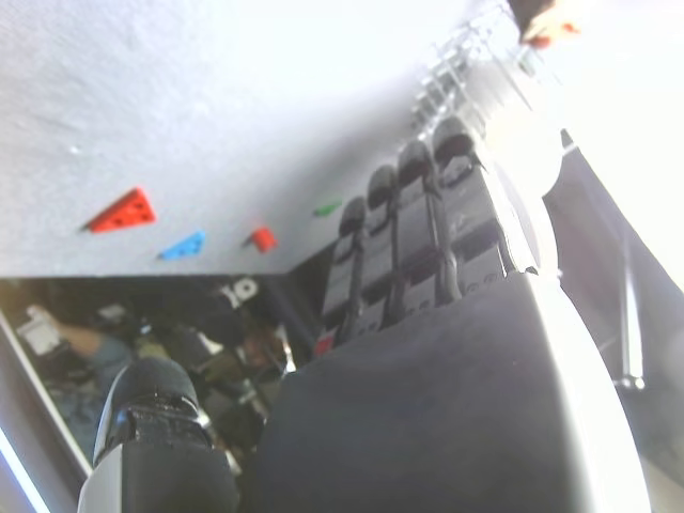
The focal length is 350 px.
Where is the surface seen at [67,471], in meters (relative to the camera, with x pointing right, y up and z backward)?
(-0.399, -0.267, -0.459)

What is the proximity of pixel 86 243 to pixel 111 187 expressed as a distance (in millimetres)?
74

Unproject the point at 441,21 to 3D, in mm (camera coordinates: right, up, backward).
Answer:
(69, 226, -314)

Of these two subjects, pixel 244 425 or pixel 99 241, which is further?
pixel 244 425

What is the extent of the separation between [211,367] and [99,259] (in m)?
1.981

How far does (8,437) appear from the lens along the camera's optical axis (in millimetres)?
412

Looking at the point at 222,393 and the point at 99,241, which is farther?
the point at 222,393

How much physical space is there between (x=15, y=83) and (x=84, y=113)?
0.116ft

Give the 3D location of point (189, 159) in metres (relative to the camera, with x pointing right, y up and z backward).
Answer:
(-0.140, 0.091, -0.281)

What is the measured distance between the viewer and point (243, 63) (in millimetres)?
224

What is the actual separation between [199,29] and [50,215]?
165mm

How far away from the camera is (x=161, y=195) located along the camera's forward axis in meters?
0.300

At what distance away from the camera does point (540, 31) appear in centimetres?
29.4

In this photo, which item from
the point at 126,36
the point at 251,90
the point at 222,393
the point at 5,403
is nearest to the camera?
the point at 126,36

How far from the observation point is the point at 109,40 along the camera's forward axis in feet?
0.530

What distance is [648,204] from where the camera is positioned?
48.1 centimetres

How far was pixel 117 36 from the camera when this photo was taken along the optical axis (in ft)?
0.533

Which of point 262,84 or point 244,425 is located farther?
point 244,425

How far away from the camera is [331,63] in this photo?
27.8cm

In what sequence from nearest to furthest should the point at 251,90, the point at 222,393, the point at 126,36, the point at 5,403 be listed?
the point at 126,36
the point at 251,90
the point at 5,403
the point at 222,393

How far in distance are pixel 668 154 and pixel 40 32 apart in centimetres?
58.9

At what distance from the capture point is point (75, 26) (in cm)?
14.7

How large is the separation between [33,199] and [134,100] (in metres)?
0.093
